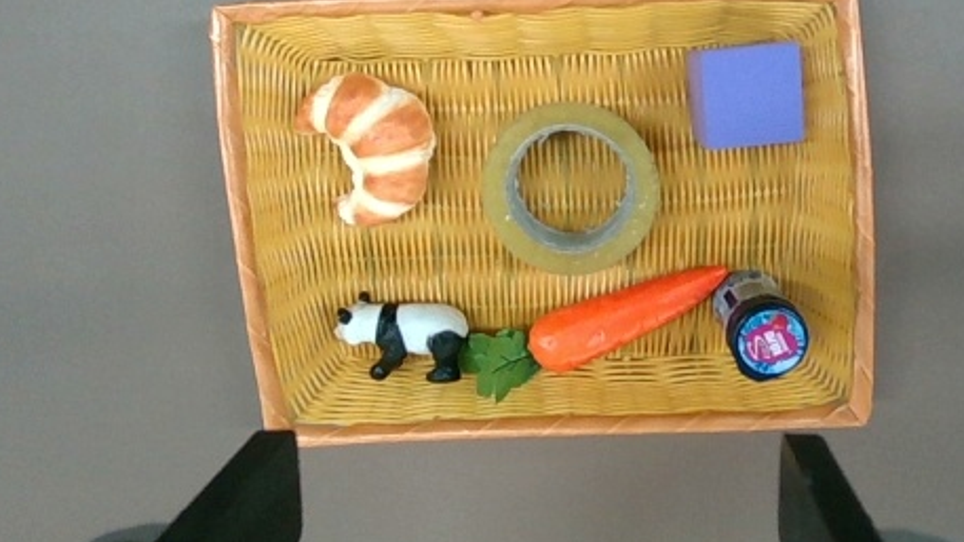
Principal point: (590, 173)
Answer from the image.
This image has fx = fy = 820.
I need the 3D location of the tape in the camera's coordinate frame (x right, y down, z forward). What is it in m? (-0.029, 0.047, 0.524)
